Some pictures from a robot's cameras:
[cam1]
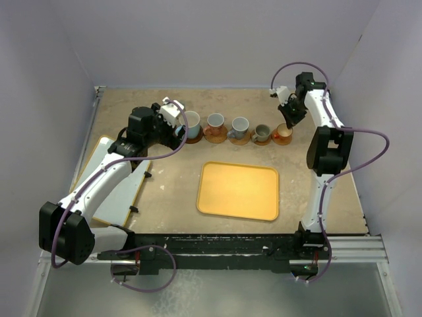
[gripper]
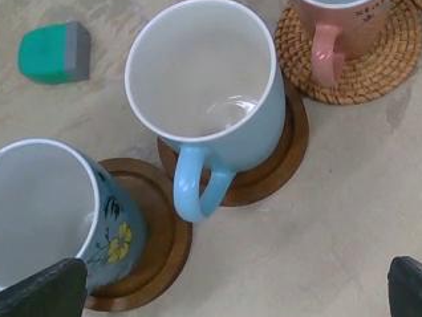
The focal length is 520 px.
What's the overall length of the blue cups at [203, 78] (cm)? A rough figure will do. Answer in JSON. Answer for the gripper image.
{"answer_cm": 11}
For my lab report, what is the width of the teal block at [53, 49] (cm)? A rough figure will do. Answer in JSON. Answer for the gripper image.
{"answer_cm": 6}
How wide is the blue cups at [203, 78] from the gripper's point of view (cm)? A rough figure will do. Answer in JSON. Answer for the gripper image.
{"answer_cm": 7}
